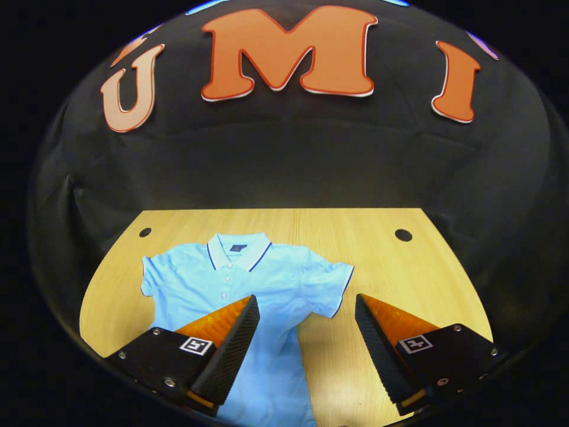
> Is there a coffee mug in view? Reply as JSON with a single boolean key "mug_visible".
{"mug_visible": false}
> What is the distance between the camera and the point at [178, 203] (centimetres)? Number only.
59.9
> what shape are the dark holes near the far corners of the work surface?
Round
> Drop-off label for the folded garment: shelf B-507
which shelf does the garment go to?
Shelf B-507
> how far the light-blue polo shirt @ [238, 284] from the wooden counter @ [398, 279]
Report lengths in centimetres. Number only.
33.1
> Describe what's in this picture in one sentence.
A light blue polo shirt lies on a wooden table in front of a black backdrop with big orange letters, with two gripper fingers in the foreground.
